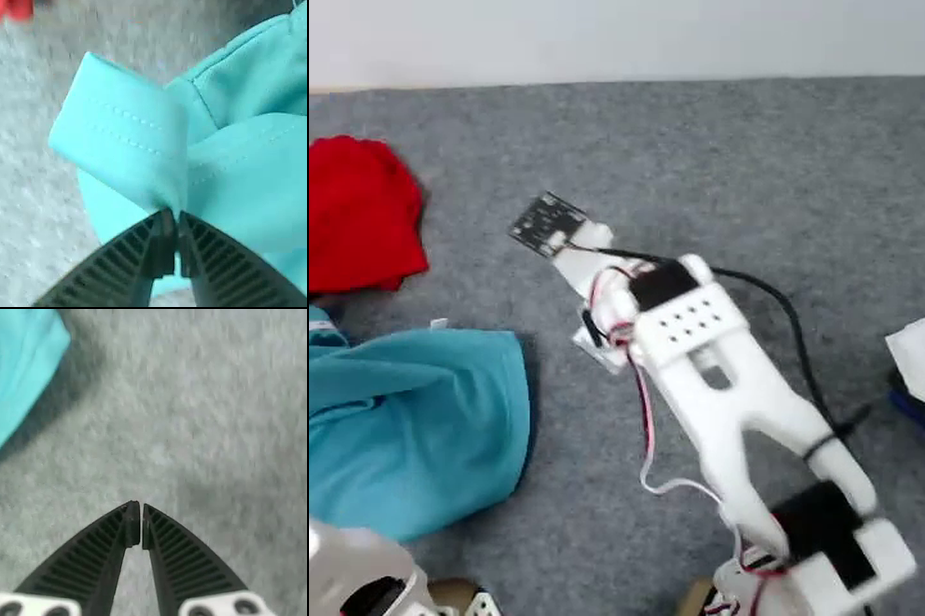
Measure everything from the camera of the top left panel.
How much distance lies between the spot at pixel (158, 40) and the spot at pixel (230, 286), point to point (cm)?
16.5 cm
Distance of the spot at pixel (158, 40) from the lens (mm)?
232 mm
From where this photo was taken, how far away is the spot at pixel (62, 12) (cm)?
24.3 cm
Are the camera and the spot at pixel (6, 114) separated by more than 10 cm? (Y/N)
Y
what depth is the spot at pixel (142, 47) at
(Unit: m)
0.235 m
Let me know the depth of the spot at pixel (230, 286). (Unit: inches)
3.8 in
